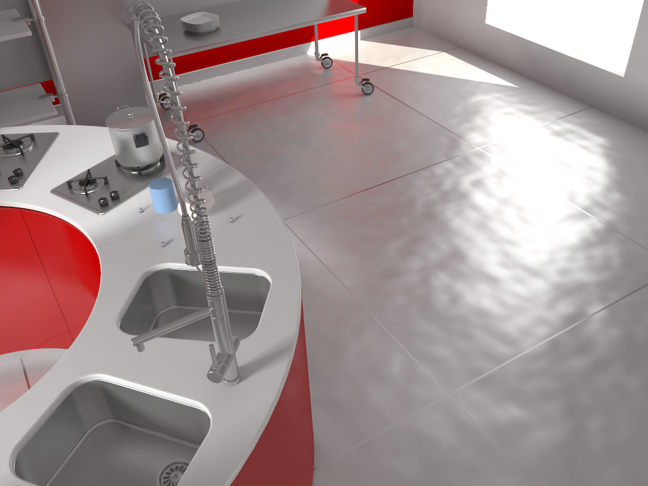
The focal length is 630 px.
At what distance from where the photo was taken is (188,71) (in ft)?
17.2

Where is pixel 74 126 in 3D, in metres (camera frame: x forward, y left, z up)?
(2.79, 1.10, 0.52)

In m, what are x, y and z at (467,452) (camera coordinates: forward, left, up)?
(2.42, -0.55, -0.80)

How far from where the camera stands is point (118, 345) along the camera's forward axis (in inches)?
68.1

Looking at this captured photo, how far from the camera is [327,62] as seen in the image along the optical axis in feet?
17.7

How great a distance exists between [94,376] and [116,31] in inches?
135

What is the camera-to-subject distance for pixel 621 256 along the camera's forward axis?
3.29m

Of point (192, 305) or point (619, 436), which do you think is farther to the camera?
point (619, 436)

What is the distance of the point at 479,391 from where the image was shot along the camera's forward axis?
2646 mm

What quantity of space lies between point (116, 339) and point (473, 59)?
180 inches

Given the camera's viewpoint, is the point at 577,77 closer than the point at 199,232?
No

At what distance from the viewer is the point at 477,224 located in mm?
3566

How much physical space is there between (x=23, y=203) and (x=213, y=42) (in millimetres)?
2172

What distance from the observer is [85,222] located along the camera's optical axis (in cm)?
220

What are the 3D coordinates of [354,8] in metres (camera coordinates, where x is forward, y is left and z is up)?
(4.56, -0.22, 1.71)

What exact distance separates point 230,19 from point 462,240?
2345mm

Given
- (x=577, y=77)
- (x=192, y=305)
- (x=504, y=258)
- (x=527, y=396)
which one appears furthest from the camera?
(x=577, y=77)

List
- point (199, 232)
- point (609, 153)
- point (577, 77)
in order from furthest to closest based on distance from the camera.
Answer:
1. point (577, 77)
2. point (609, 153)
3. point (199, 232)

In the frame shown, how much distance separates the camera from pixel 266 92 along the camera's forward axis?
5.09 meters

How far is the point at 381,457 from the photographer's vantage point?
7.92 ft

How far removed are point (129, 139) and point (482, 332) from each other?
1751 mm

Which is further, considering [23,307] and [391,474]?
[23,307]

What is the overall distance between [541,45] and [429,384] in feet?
10.9
